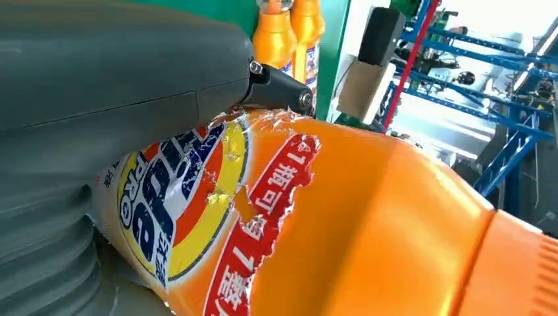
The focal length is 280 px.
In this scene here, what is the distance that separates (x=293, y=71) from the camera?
570 millimetres
